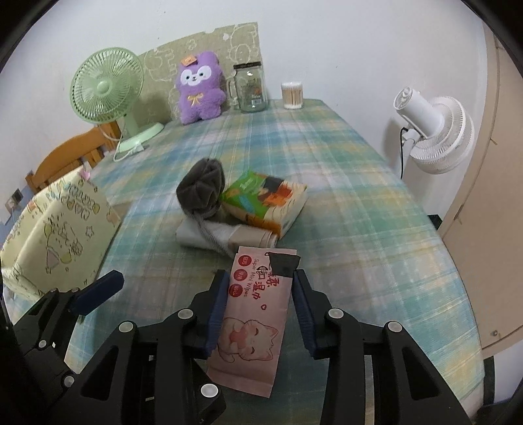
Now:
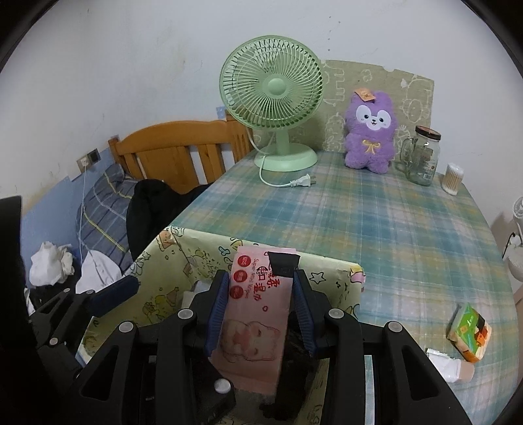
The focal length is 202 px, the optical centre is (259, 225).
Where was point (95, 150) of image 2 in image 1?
[17, 190]
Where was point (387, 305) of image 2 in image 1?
[160, 202]
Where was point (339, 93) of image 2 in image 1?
[172, 69]
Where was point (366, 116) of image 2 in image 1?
[188, 77]
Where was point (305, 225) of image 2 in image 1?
[125, 175]
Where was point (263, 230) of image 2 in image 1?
[100, 190]
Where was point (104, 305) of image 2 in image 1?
on the gripper
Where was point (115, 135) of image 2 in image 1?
[30, 171]
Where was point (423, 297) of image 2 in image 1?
hidden
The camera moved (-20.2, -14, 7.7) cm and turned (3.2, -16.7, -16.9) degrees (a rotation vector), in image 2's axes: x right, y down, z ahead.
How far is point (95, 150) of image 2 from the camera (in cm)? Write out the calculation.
Match in image 1: (17, 190)
Lens distortion: too large to triangulate
Estimated depth ~ 87.0 cm
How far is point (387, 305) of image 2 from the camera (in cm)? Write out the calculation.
Match in image 1: (160, 202)
Lens distortion: too large to triangulate
Estimated depth ~ 19.6 cm
